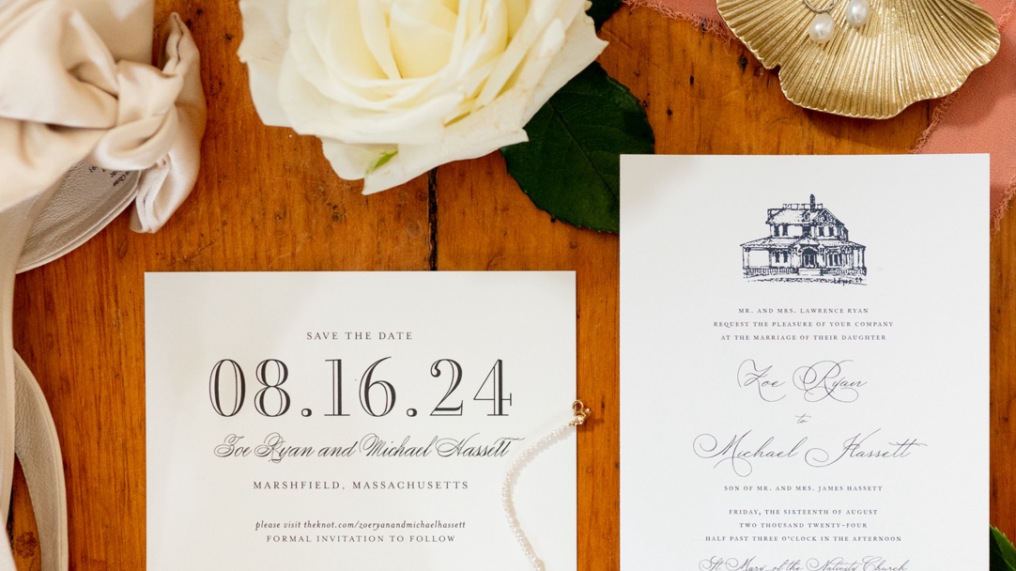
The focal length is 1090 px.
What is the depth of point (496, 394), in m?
0.386
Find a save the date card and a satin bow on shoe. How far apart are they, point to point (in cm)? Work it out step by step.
Save the date card: at (357, 424), depth: about 38.8 cm
Satin bow on shoe: at (57, 114), depth: about 33.3 cm
Gap in the image plane: about 12.3 cm
Depth gap = 38.8 - 33.3 = 5.5 cm
Total distance = sqrt(gap in the image plane^2 + depth gap^2) = sqrt(12.3^2 + 5.5^2) = 13.5 cm
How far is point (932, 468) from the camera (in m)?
0.385
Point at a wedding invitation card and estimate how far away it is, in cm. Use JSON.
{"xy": [808, 413], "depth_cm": 38.5}
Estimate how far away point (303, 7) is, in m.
0.351
